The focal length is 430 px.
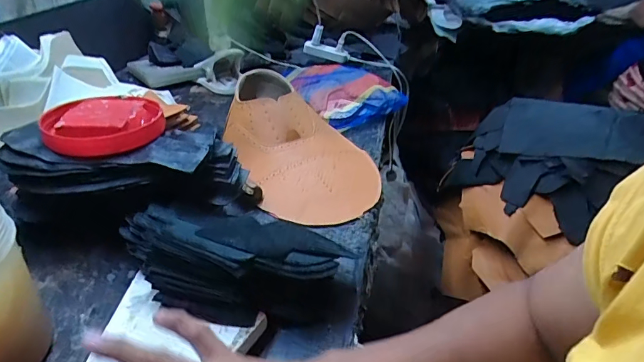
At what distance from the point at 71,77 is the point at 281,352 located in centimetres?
61.0

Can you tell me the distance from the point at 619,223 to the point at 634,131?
2.786 ft

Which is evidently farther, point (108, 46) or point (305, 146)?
point (108, 46)

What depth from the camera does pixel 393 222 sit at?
1191 mm

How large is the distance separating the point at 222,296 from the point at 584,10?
1.415m

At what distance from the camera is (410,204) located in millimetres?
1295

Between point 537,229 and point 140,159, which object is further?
point 537,229

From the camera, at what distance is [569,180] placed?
851 mm

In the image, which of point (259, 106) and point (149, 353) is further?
point (259, 106)

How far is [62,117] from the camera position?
1.470 ft

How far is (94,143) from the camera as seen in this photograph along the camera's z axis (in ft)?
1.404

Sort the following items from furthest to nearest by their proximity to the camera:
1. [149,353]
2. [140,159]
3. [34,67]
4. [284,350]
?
[34,67] → [140,159] → [284,350] → [149,353]

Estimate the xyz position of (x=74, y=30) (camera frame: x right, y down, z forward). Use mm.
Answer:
(-503, -306, 878)

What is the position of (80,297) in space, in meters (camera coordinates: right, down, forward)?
(-0.233, 0.112, 0.417)

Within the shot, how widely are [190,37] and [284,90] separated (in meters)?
0.454

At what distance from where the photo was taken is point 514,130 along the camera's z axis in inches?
36.75

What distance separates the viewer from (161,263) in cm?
36.5

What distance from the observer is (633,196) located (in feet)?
0.735

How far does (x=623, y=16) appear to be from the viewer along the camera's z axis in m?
1.263

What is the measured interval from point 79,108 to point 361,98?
436 millimetres

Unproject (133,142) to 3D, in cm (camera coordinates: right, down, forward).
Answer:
(-19.2, -3.9, 43.9)

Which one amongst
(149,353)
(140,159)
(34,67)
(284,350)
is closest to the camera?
(149,353)

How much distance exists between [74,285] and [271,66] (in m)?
0.620
